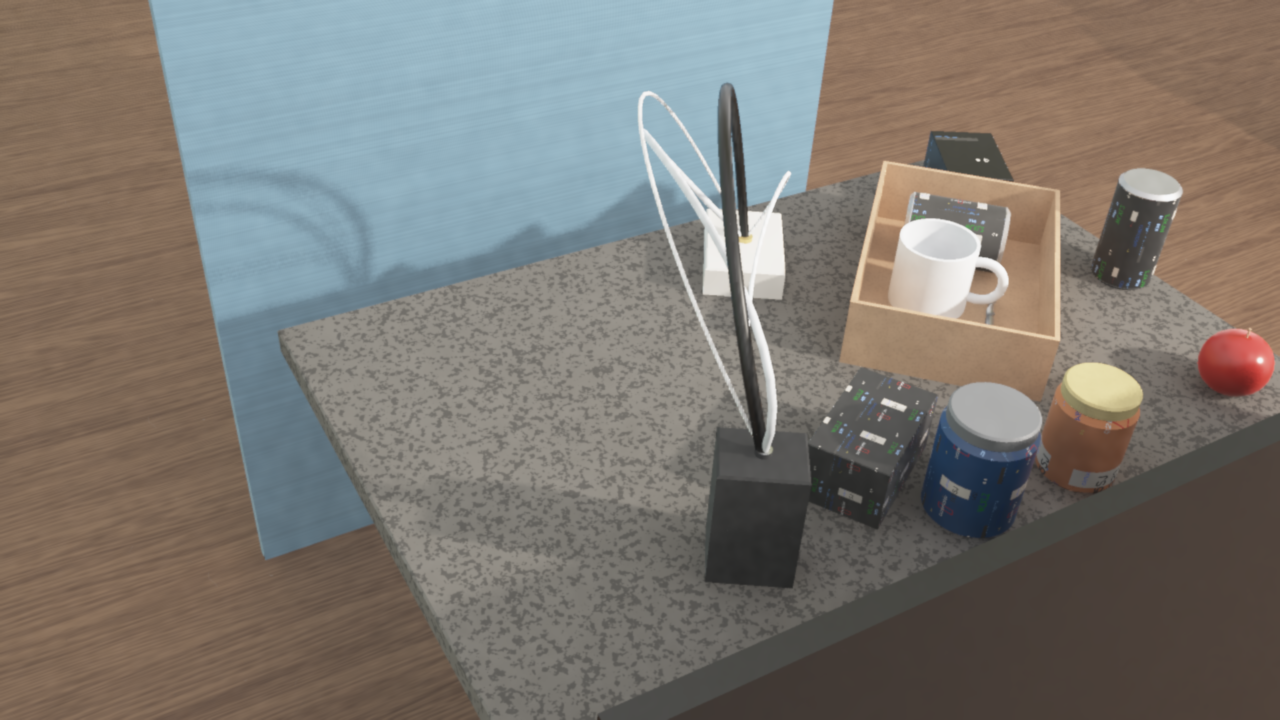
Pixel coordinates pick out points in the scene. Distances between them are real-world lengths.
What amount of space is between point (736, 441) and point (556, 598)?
0.192m

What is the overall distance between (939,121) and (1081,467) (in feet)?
7.139

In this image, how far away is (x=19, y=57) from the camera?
10.389 ft

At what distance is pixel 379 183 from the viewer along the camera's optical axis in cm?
159.0

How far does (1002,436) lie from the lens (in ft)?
3.264

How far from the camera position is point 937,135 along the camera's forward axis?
59.63 inches

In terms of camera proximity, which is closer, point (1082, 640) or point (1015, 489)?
point (1082, 640)

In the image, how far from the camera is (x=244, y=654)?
171.8 centimetres

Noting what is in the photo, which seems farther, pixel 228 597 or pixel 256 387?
pixel 228 597

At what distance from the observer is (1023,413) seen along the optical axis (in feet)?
3.344

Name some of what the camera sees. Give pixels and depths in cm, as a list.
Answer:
- mug [939,277]: 127.3 cm

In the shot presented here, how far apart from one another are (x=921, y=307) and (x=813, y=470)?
314 mm

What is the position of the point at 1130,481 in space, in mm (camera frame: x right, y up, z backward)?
(319, -79, -801)

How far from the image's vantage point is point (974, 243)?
4.267ft

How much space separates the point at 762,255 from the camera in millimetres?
1337

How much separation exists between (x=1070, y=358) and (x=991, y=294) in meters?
0.104

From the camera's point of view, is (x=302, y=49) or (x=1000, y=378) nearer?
(x=1000, y=378)

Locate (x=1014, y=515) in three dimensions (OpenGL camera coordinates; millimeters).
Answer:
(322, -134, -1059)
